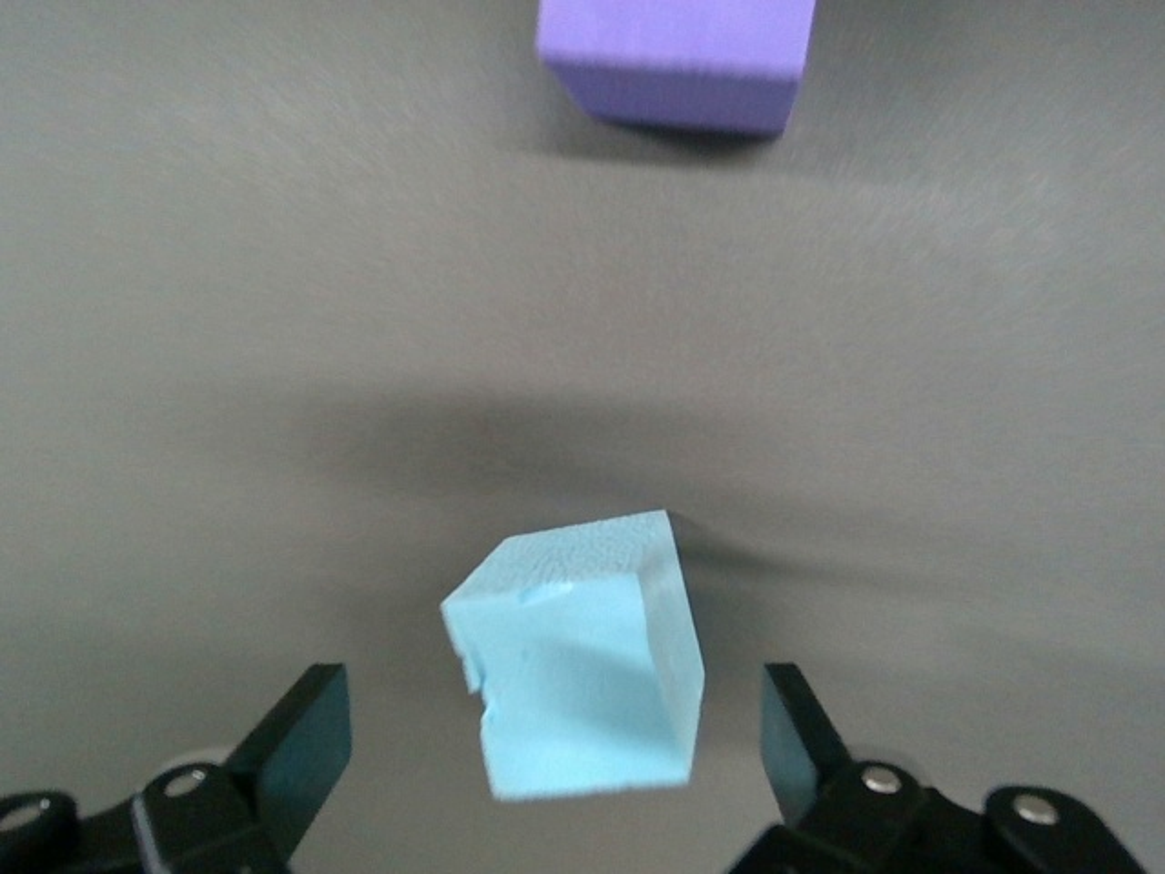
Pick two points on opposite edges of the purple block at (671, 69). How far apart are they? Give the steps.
True span ≈ 6.1 cm
Opposite edges: (550, 69), (803, 69)
Span in the image = 803 - 550 = 253 px
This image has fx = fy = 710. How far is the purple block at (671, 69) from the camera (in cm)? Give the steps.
Distance = focal length · true span / span in the image = 710 · 6.1 / 253 = 17.1 cm
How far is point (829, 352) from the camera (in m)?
0.221
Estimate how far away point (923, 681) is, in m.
0.234
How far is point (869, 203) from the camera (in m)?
0.211
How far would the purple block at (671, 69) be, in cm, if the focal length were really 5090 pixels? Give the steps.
Distance = focal length · true span / span in the image = 5090 · 6.1 / 253 = 122.7 cm
